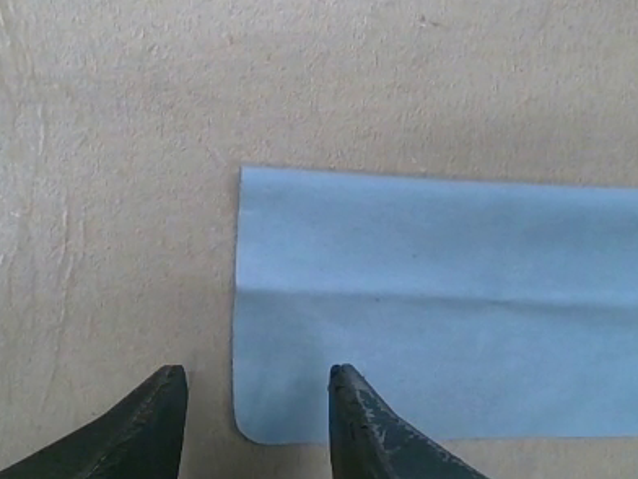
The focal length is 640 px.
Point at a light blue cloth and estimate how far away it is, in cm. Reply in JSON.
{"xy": [505, 308], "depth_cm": 16.7}
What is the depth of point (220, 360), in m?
0.157
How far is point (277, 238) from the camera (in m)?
0.156
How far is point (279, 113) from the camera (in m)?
0.153
